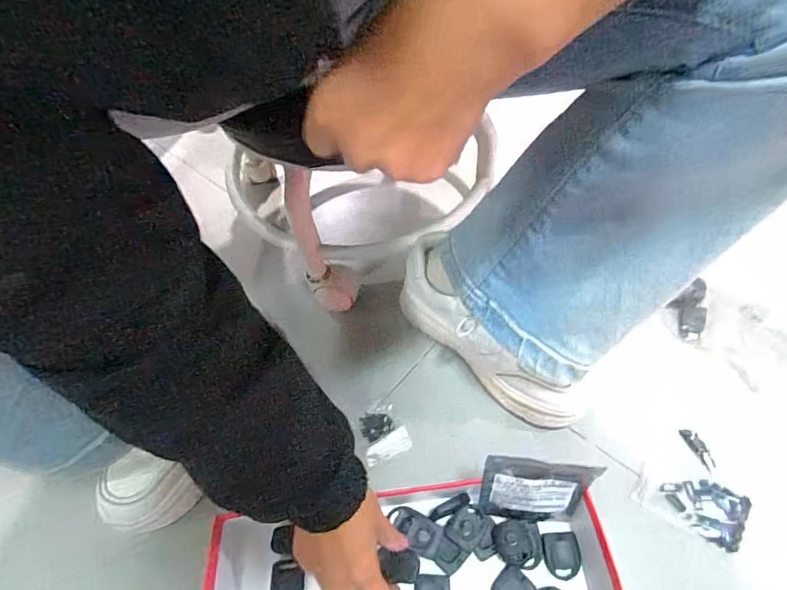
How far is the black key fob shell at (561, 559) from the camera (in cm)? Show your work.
Endpoints: (563, 532), (563, 580)
Actual size: about 4.4 cm
Size in the image = 580 - 532 = 48 px
Focal length: about 450 px
Depth = focal length * actual size / size in the image = 450 * 4.4 / 48 = 41.3 cm
